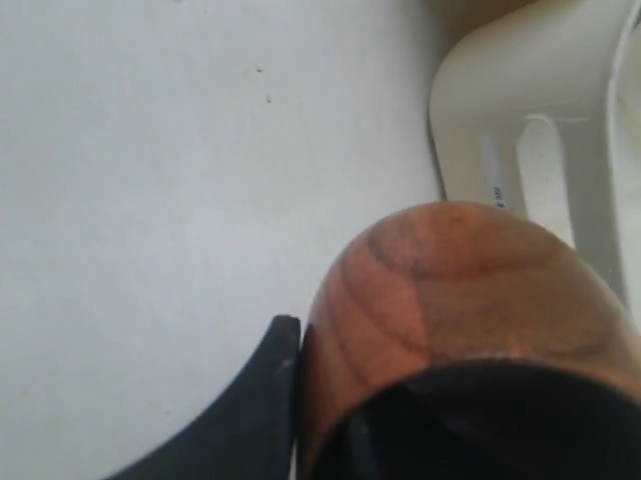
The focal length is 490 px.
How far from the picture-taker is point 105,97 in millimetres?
241

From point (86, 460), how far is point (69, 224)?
0.131m

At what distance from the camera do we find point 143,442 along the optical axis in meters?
0.278

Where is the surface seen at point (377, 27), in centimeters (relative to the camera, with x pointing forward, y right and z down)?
(26.9, 3.1, -10.4)

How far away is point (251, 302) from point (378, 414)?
8.28 inches

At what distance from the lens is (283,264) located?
28.1 cm

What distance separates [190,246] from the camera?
266mm

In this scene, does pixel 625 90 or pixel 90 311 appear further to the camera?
pixel 625 90

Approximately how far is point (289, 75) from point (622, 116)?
8.80 inches

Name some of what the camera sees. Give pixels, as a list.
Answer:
- wooden cup (451, 290)

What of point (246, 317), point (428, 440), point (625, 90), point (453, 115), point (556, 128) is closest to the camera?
point (428, 440)

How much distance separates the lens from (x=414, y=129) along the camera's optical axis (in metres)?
0.286

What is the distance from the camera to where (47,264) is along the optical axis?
24.9cm

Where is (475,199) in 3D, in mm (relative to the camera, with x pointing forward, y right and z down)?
(261, 82, -11)

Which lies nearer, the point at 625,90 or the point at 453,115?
the point at 453,115

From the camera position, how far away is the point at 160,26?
24.1cm

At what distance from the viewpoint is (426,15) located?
274 mm

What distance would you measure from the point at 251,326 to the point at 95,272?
0.088 meters
